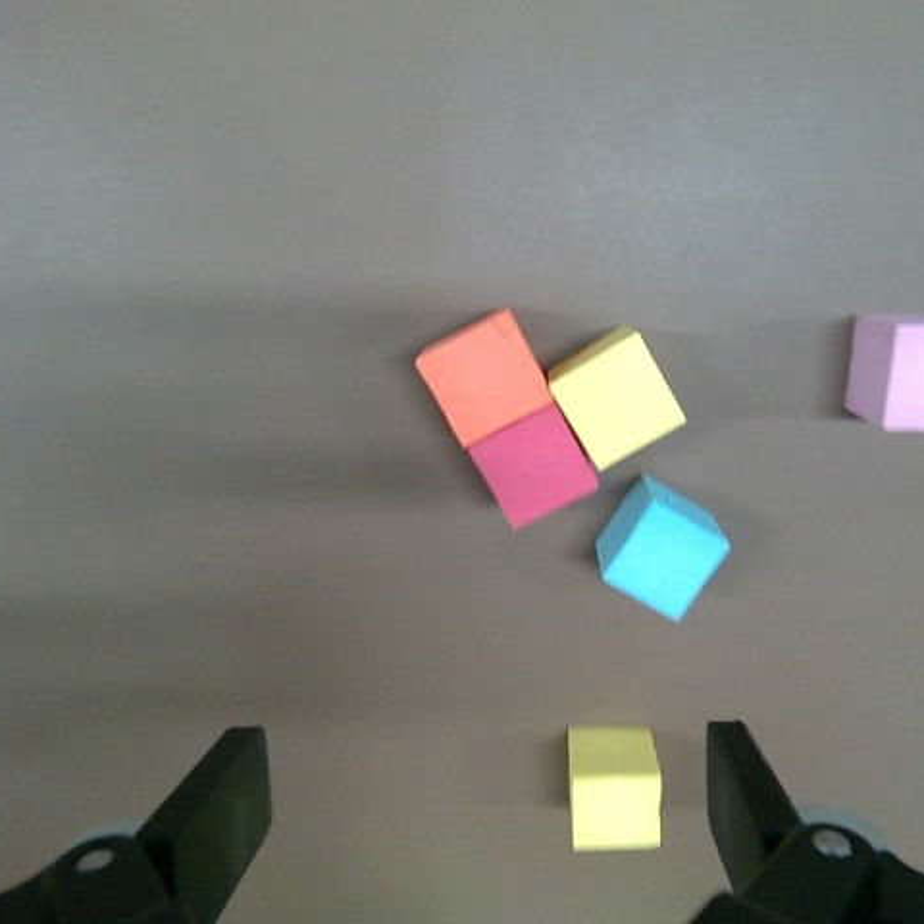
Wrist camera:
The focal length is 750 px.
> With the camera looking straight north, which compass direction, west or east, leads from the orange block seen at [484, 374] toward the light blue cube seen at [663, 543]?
east
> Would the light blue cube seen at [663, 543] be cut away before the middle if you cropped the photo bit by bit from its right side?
yes
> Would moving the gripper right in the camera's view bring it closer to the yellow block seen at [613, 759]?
yes
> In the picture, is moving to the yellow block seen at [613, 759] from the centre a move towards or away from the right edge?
towards
